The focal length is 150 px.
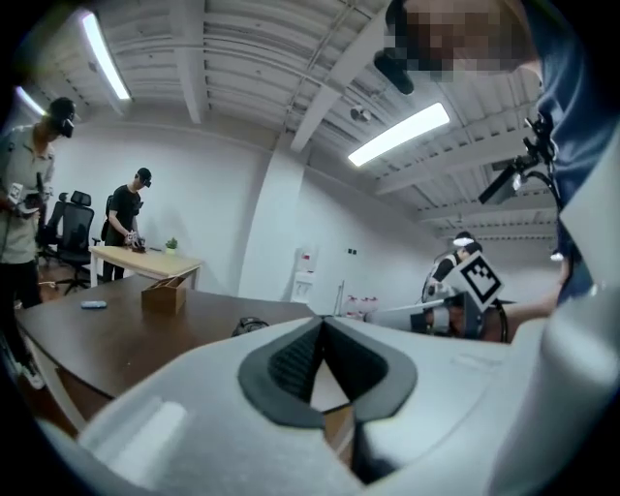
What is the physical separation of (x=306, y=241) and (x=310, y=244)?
22.2cm

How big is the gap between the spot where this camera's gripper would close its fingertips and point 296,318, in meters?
0.744

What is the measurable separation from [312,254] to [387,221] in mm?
1930

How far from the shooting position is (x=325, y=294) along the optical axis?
2.383 m

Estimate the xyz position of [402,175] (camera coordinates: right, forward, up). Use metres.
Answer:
(1.487, 2.120, 1.171)

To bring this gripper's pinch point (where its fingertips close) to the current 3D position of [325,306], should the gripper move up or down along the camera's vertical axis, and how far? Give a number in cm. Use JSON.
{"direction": "down", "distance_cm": 100.8}

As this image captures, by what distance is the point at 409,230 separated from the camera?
3.218 metres

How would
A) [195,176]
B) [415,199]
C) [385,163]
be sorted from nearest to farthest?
[195,176] < [385,163] < [415,199]

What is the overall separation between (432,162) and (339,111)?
4.841ft

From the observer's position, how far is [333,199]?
2.427 metres

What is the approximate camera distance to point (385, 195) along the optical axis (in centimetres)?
288.8

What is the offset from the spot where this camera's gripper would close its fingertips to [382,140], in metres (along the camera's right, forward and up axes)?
(0.655, 1.071, 1.077)

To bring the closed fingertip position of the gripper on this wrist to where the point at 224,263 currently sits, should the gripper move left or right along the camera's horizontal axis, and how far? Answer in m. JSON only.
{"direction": "left", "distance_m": 1.220}

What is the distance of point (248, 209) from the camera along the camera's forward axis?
6.163ft

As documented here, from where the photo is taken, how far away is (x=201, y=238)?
1.625m

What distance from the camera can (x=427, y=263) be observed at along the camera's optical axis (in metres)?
3.589

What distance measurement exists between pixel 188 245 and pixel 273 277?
4.004 feet

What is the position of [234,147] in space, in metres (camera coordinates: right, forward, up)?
(-1.150, 1.715, 1.400)

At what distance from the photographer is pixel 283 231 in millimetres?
1914

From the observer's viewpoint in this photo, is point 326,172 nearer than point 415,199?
Yes

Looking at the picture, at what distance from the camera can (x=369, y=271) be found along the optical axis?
274.4cm

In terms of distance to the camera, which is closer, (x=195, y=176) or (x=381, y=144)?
(x=381, y=144)

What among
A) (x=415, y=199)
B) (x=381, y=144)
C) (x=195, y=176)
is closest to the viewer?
(x=381, y=144)

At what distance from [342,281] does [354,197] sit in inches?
61.52

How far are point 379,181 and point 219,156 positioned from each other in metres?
2.762

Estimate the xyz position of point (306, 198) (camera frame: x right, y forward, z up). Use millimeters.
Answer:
(-128, 2229, 736)

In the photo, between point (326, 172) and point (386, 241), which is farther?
point (386, 241)
